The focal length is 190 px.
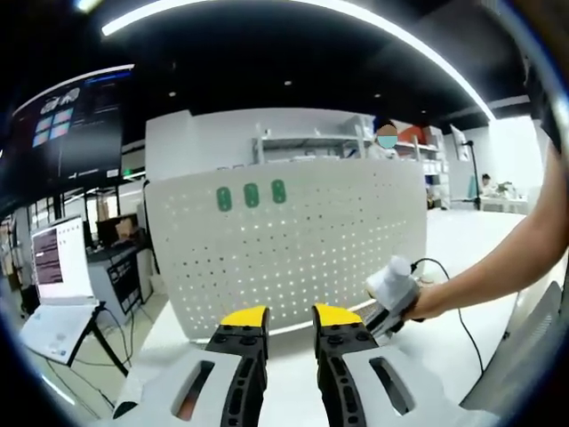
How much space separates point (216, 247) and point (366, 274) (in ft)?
1.155

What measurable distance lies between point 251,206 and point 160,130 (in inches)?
116.75

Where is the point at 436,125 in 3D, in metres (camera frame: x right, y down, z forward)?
(3.967, -2.454, 3.398)

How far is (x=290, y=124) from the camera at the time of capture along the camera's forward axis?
2851 millimetres

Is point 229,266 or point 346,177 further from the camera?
point 346,177

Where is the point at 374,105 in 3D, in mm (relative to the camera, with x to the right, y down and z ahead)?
(1627, -2093, 2784)

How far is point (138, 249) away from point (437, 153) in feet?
19.796

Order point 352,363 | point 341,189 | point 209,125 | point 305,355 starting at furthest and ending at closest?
1. point 209,125
2. point 341,189
3. point 305,355
4. point 352,363

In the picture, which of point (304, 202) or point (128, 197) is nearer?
point (304, 202)

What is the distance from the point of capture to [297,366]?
0.271 m

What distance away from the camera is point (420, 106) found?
2.623 metres

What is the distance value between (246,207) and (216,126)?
282.9cm

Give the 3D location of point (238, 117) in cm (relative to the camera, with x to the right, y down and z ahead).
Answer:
(-77.6, -159.7, 264.6)

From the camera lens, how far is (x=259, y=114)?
2.718 meters

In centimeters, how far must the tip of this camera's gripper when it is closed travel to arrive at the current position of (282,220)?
24.2

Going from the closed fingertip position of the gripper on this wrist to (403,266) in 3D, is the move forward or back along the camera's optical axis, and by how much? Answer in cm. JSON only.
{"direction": "forward", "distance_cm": 10.9}

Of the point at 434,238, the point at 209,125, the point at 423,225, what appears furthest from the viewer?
the point at 209,125

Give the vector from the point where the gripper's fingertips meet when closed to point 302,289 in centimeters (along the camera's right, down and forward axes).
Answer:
(3.6, 10.4, 26.2)

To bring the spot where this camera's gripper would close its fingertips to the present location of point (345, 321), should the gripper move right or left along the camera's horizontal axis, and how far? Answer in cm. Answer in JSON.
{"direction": "right", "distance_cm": 3.1}

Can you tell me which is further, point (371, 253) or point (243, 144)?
point (243, 144)

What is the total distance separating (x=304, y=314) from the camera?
0.394m

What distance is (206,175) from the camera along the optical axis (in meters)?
0.320

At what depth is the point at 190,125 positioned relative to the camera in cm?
240.4

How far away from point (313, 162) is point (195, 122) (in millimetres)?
2949

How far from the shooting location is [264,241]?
1.173ft

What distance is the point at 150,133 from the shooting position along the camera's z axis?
214.8 centimetres

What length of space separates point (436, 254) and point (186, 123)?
3205 millimetres
